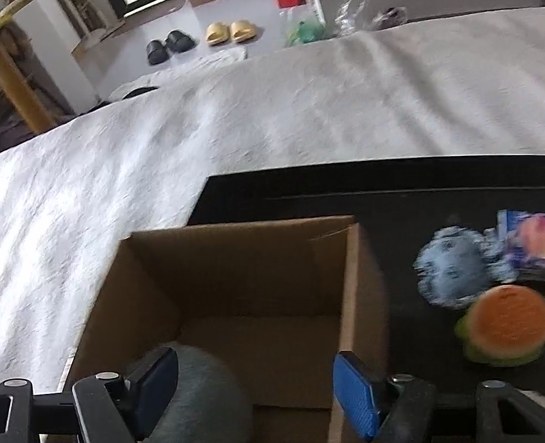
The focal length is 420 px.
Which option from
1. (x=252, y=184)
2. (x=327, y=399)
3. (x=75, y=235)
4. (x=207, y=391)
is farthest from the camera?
(x=75, y=235)

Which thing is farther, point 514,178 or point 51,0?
point 51,0

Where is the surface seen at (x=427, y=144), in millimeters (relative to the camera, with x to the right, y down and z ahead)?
(141, -71, 361)

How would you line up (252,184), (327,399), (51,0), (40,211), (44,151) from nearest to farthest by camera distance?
1. (327,399)
2. (252,184)
3. (40,211)
4. (44,151)
5. (51,0)

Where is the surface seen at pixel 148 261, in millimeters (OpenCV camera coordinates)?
(-77, 24, 252)

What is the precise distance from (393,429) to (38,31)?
177.7 cm

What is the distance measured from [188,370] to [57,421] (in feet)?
0.412

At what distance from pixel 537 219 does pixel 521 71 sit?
239 millimetres

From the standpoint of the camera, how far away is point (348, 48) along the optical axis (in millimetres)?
517

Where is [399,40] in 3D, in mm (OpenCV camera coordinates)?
(167, -239, 499)

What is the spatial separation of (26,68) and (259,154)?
4.394ft

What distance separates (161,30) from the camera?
87.35 inches

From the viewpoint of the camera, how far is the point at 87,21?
259.8cm

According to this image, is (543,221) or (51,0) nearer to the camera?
(543,221)

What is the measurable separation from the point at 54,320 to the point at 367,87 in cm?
41.0

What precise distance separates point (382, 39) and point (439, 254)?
364 mm

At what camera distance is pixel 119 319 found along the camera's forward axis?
22.8cm

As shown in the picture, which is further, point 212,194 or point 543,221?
point 212,194

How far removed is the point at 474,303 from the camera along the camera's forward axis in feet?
0.724

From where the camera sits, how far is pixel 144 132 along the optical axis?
0.546m

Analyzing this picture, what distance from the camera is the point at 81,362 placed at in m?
0.197

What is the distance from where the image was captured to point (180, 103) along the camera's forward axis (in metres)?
0.565

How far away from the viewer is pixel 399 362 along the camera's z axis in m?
0.235
